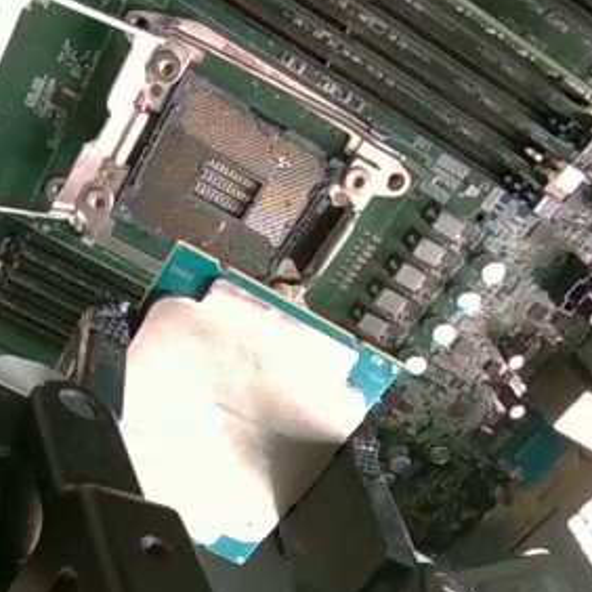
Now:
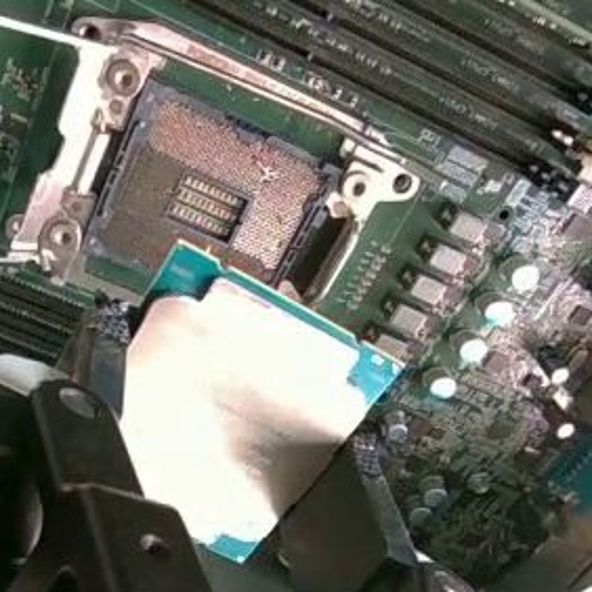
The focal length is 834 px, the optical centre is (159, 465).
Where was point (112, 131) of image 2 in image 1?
[150, 111]
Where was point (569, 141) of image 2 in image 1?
[539, 158]
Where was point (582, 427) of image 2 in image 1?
[531, 411]
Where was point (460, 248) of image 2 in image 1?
[440, 243]
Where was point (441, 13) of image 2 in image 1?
[441, 38]
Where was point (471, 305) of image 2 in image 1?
[445, 294]
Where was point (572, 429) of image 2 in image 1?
[522, 411]
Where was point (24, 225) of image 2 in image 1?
[65, 188]
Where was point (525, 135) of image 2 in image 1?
[503, 149]
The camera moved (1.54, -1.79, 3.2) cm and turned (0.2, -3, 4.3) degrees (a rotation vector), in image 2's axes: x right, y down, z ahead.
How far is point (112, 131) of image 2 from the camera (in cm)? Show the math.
In image 1: (150, 111)
Lens distortion: small
With the camera's turn undone = (150, 111) rotated by (-0.2, 3, -4.3) degrees = (167, 114)
Parallax in x = 167 - 112 = 55 px
Pixels from centre = 167 - 159 = 8 px
Depth = (focal length × move right - pixels from centre × move ahead) / parallax = (834 × 1.54 - 8 × 3.2) / 55 = (1284.36 - 25.6) / 55 = 1258.76 / 55 = 22.9 cm
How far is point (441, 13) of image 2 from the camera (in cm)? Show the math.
In image 1: (441, 38)
Lens distortion: too large to triangulate
Depth ≈ 20.6 cm
